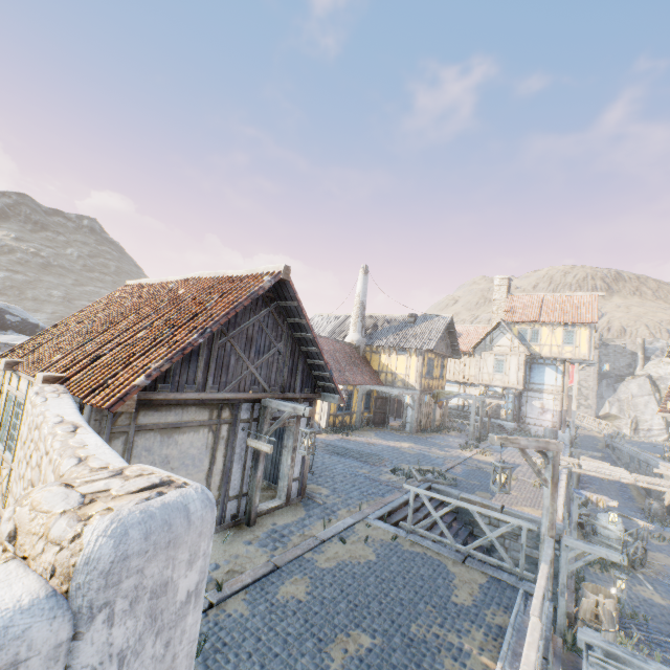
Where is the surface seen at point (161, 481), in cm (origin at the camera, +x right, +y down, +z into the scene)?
(-92, 78, 178)

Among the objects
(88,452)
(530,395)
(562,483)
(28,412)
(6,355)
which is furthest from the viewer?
(530,395)

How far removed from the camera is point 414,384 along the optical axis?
2362 cm

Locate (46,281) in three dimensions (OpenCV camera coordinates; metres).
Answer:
(-57.14, -10.68, 66.38)

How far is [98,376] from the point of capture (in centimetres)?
581

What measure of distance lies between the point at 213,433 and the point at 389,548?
4.79 m

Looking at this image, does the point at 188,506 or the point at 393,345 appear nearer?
the point at 188,506

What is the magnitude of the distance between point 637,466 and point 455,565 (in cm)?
2973

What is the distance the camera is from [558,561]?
400 inches

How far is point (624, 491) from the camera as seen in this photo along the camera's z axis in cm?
2573

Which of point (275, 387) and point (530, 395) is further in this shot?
point (530, 395)

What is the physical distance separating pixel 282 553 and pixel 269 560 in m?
0.36

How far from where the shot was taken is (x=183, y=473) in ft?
22.1

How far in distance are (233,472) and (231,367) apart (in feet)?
8.28

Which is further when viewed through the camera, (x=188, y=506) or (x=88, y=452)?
(x=88, y=452)

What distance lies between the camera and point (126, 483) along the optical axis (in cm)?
170

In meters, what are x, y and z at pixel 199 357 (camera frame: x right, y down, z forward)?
(-2.67, 0.44, 6.61)

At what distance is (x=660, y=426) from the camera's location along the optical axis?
4841cm

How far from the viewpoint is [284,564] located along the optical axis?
6523mm

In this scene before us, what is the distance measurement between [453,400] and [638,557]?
64.5 feet

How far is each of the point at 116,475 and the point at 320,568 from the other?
622 centimetres

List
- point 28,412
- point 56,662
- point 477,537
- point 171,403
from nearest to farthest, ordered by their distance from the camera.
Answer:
1. point 56,662
2. point 28,412
3. point 171,403
4. point 477,537

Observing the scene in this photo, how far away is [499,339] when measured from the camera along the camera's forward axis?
30766 mm
